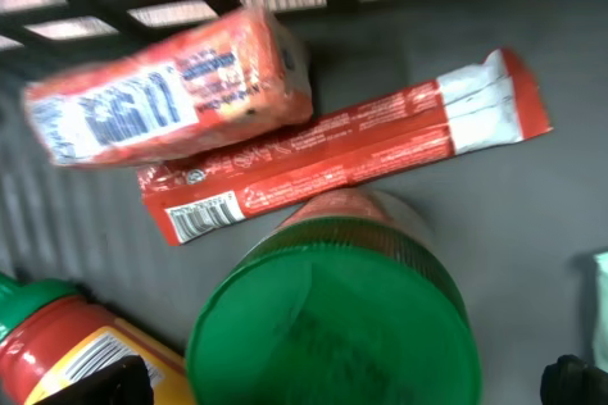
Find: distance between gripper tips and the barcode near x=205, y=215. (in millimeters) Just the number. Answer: 96
